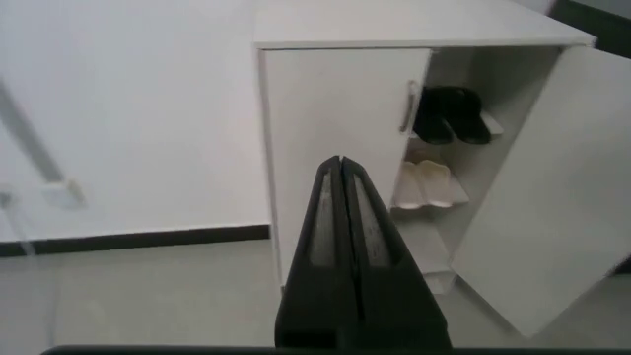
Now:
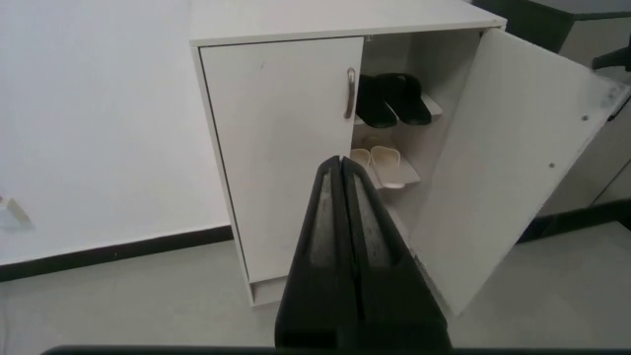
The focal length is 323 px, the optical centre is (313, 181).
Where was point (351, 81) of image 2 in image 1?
[411, 93]
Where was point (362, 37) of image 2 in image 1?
[428, 49]
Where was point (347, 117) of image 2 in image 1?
[402, 130]
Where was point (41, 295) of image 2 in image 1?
[89, 270]
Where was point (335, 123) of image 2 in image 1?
[388, 135]
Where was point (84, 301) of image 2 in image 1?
[124, 281]
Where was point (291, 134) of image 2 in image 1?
[342, 143]
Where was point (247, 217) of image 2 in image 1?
[288, 221]
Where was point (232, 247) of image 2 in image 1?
[268, 245]
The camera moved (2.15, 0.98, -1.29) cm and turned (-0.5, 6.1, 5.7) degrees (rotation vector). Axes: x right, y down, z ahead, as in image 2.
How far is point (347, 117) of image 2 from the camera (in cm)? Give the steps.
In image 1: (402, 130)
Lens distortion: small
With the camera's turn undone = (402, 130) rotated by (0.5, -6.1, -5.7) degrees = (361, 122)
Disparity in x = 361 - 347 = 14 px
Pixels from centre = 361 - 313 = 48 px
Depth = (focal length * move right - pixels from centre * move ahead) / disparity = (323 * 2.15 - 48 * (-1.29)) / 14 = (694.45 - (-61.92)) / 14 = 756.37 / 14 = 54.0 cm
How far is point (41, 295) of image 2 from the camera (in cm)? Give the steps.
In image 1: (89, 270)
Lens distortion: small
With the camera's turn undone = (89, 270) rotated by (0.5, -6.1, -5.7) degrees = (46, 300)
Disparity in x = 46 - 41 = 5 px, too small to triangulate
Depth by eye ≈ 90.2 cm
